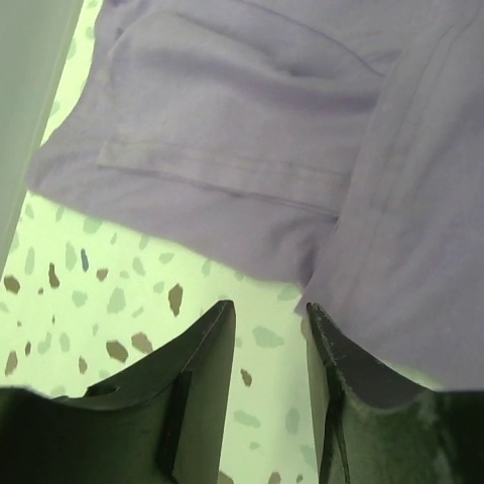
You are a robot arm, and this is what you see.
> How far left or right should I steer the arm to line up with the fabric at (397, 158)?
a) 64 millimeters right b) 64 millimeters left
a
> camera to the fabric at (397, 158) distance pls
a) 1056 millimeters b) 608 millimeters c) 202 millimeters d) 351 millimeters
c
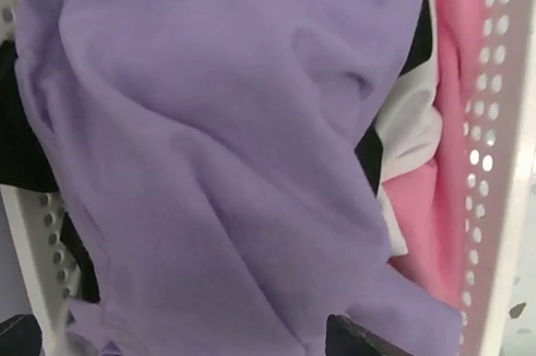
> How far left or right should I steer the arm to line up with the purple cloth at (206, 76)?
8 millimeters right
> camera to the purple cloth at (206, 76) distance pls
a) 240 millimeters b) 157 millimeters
b
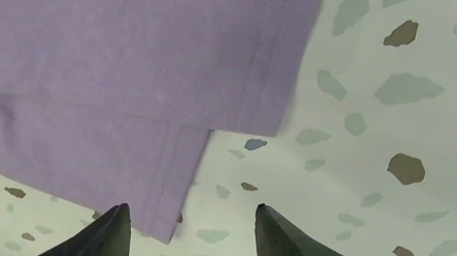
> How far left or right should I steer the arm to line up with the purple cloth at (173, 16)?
8 millimeters left
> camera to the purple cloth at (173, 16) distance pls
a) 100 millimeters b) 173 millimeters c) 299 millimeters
b
